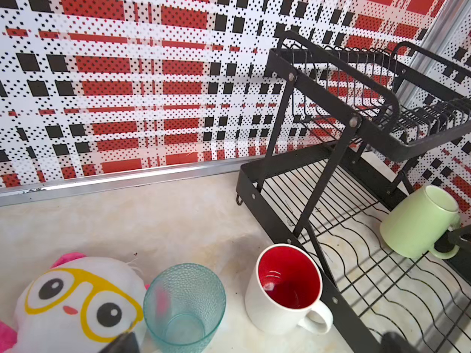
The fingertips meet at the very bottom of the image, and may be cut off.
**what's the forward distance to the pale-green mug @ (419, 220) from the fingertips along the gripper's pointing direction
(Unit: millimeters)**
Roughly 294mm.

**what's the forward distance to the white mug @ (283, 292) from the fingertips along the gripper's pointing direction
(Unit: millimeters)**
Roughly 213mm.

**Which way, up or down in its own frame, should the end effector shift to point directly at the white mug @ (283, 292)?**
Move down.

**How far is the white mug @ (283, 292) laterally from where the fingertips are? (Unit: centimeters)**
Probably 4.0cm right.

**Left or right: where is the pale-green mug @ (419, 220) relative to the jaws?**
Right, judging by the image.

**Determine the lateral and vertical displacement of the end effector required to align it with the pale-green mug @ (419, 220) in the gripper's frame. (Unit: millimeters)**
It's 266mm right and 122mm down.

